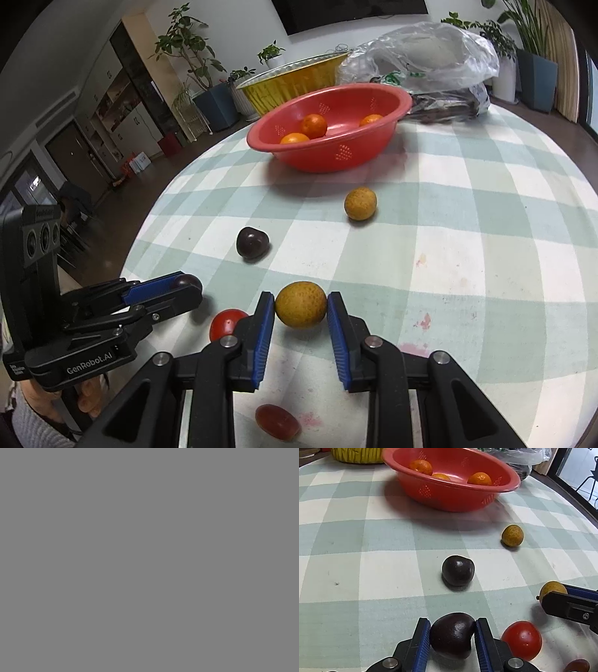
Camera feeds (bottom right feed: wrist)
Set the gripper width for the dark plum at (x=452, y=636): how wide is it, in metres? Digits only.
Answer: 0.025
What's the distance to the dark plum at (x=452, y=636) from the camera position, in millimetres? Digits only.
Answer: 110
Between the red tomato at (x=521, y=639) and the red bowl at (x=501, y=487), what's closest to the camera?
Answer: red tomato
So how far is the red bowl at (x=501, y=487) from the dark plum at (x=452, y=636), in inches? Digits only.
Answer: 7.0
